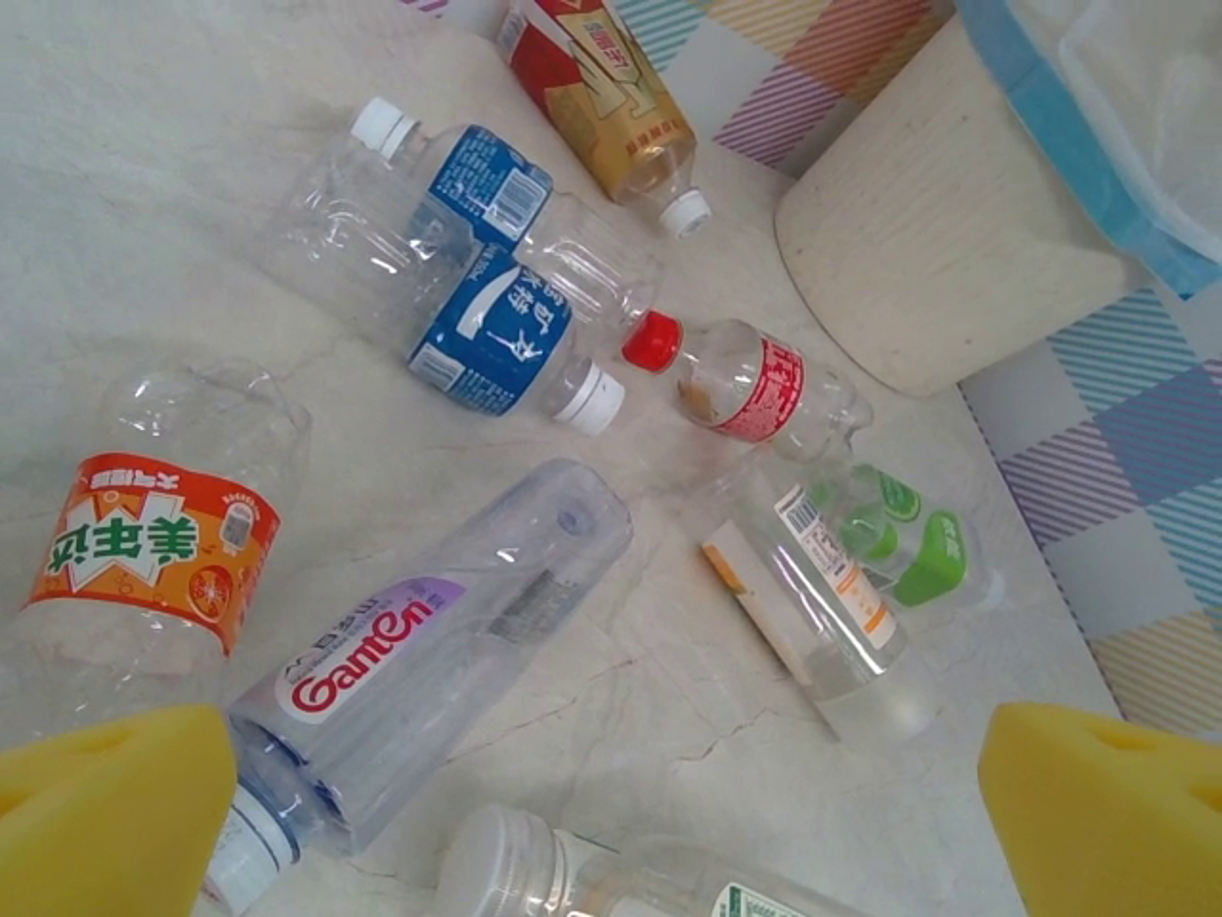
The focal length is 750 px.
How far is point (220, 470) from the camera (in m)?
0.206
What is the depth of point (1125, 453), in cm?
63.6
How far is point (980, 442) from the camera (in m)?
0.675
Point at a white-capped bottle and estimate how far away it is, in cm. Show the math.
Position in the image: (604, 272)
Edge pixels: (375, 98), (647, 309)
Apparent size = √((647 - 375)² + (309 - 98)²) = 344 px
Physical size ≈ 15.7 cm
Distance from the camera = focal length × physical size / apparent size = 750 × 15.7 / 344 = 34.2 cm
